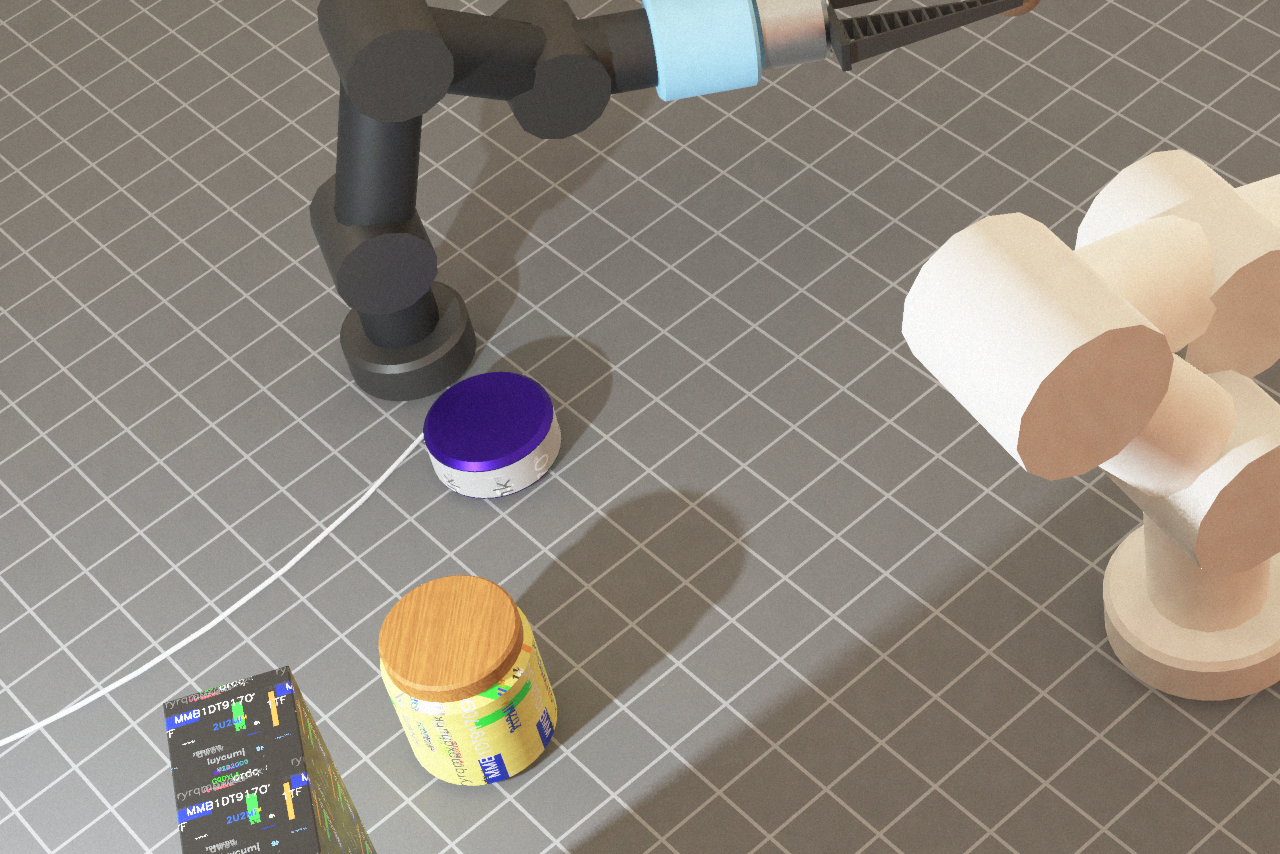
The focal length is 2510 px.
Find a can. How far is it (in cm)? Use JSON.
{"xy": [492, 435], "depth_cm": 158.7}
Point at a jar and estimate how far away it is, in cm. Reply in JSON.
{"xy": [467, 680], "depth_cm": 138.2}
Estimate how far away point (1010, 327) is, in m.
1.16
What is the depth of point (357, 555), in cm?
158.6
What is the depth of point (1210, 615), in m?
1.38
